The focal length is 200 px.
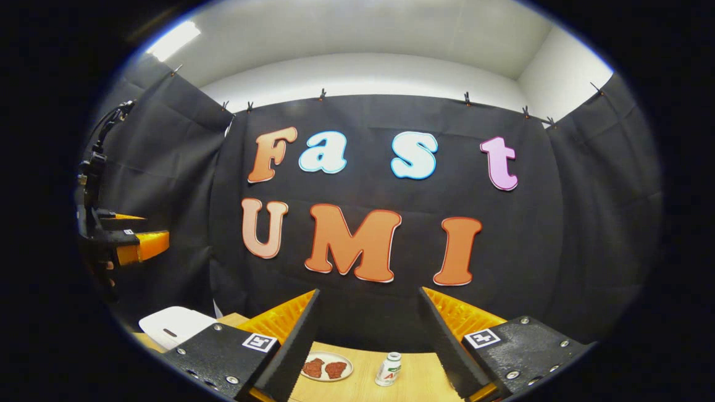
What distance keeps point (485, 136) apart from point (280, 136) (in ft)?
3.338

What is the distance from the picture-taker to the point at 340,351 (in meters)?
0.592

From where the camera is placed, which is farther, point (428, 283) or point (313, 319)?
point (428, 283)

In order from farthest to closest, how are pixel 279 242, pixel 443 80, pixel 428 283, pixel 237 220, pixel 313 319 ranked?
pixel 443 80 > pixel 237 220 > pixel 279 242 > pixel 428 283 > pixel 313 319

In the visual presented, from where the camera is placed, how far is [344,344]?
2.194 feet

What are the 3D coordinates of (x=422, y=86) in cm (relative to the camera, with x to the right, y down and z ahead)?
(49.6, -102.4, 125.5)

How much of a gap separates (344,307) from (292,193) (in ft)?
1.954

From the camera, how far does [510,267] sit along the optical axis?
583 millimetres

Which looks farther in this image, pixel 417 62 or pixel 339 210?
pixel 417 62

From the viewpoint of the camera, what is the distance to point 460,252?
654 mm

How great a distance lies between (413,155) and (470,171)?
0.252 metres

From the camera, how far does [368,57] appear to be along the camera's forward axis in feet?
4.555

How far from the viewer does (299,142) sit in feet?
2.989

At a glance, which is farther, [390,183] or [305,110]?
[305,110]

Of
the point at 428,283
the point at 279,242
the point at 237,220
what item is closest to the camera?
the point at 428,283

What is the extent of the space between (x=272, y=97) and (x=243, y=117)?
1.106 ft

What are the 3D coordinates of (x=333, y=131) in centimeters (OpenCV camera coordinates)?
(-11.5, -37.0, 88.3)

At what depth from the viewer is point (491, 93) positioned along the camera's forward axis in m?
1.164

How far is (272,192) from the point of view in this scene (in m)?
0.878

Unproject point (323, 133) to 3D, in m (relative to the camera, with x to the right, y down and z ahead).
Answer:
(-0.164, -0.368, 0.892)

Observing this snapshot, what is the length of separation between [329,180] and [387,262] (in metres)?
0.445

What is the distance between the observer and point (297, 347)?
74 millimetres

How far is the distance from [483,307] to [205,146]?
1.721m
